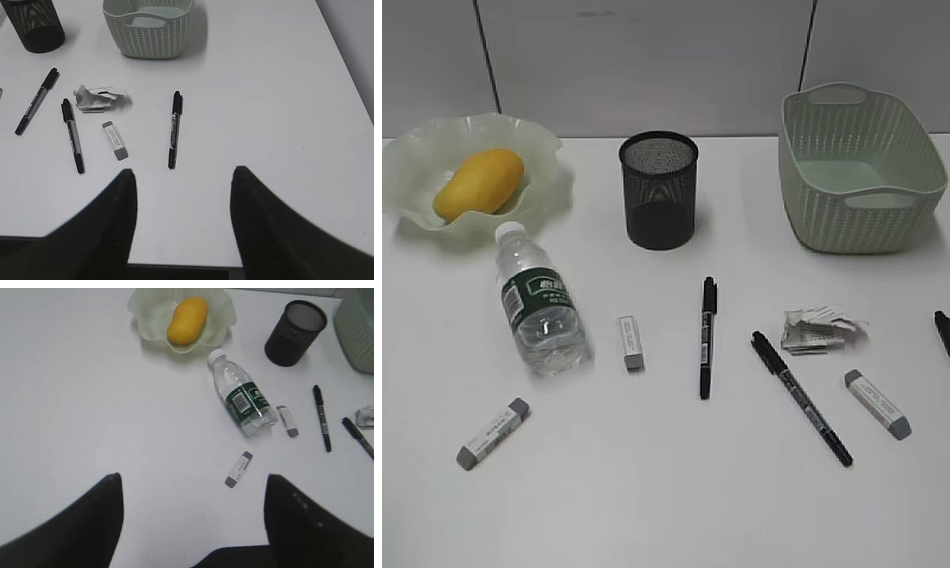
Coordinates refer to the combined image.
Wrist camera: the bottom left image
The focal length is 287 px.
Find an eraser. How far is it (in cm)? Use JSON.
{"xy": [238, 470], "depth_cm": 46.2}
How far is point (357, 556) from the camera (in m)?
0.07
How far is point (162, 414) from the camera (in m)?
0.50
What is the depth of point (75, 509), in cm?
8.8
